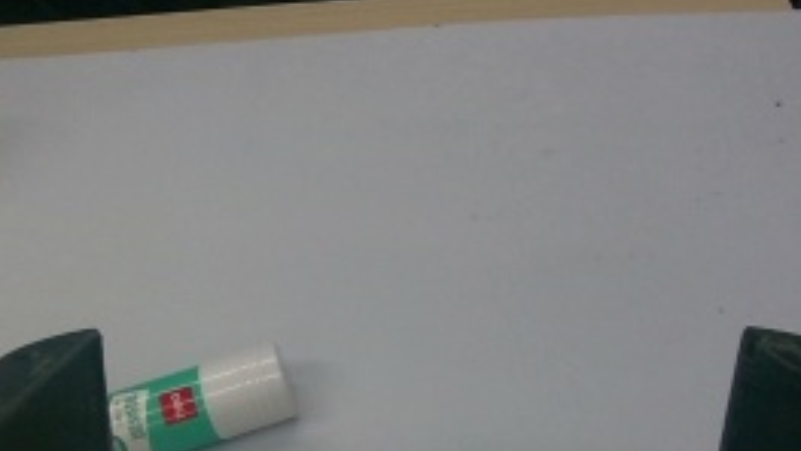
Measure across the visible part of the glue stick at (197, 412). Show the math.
True size ≈ 2.4 cm
Endpoints: (184, 369), (207, 442)
Apparent size = √((207 − 184)² + (442 − 369)²) = 77 px
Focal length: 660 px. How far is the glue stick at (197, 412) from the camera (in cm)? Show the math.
Distance = focal length × true size / apparent size = 660 × 2.4 / 77 = 20.6 cm
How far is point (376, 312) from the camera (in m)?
0.24
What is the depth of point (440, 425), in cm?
20.8
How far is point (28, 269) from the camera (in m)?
0.30
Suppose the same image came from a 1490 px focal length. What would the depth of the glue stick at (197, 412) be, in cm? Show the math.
Distance = focal length × true size / apparent size = 1490 × 2.4 / 77 = 46.4 cm
